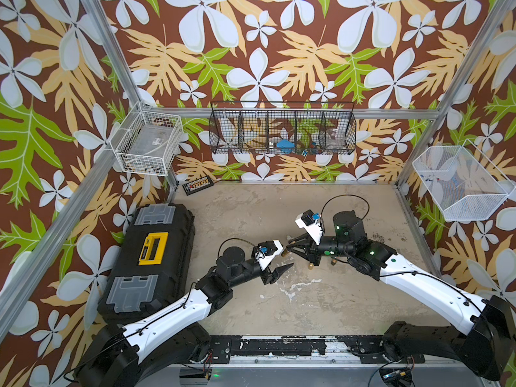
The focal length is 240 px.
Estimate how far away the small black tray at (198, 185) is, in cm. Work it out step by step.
Real size: about 14.6 cm
Edges: (184, 190), (212, 180)
Size in the image = sqrt((212 - 184)^2 + (190 - 180)^2) = 30 px
Distance = focal length * real size / size in the image = 240 * 14.6 / 30 = 116.8 cm
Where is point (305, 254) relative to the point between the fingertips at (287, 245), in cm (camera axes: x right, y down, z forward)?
5.1, 2.0, -4.3
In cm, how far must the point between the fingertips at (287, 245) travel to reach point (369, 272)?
24.6
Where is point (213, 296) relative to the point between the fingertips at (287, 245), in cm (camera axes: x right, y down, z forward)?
-18.8, 10.3, -13.4
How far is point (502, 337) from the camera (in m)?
0.436
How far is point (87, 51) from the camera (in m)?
0.694
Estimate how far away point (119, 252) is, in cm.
79.0
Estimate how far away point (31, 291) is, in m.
0.488
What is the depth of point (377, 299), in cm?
86.4
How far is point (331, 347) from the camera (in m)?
0.766
